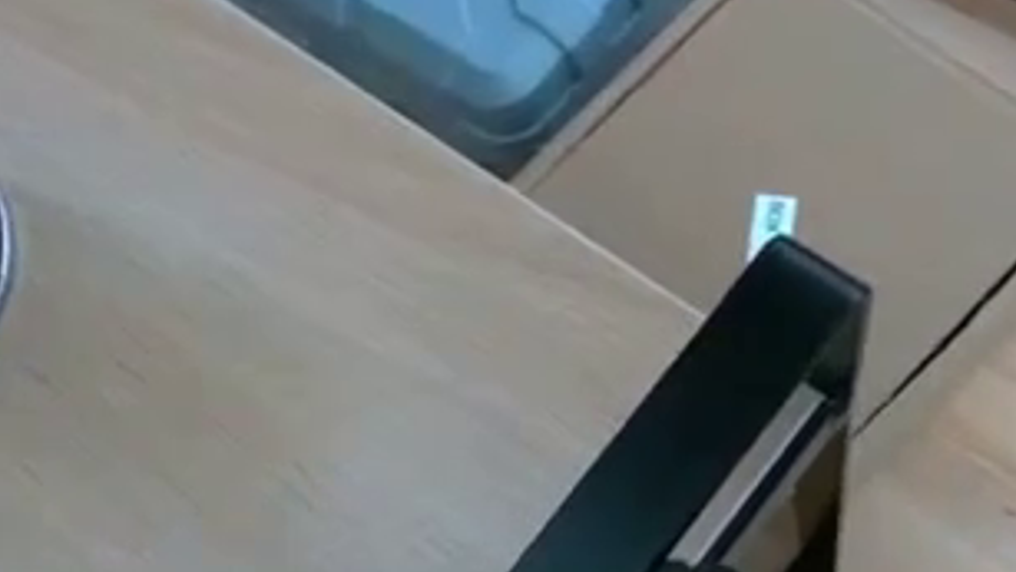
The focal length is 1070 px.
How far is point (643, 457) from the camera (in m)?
0.108
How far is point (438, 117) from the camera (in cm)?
29.1
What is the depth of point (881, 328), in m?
0.232
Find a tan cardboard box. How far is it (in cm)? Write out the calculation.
Location: (782, 104)
Edges: (655, 46), (1008, 331)
Size in the image = sqrt((1008 - 655)**2 + (331 - 46)**2) = 454 px
True size ~ 10.8 cm
Depth = focal length * true size / size in the image = 1070 * 10.8 / 454 = 25.5 cm
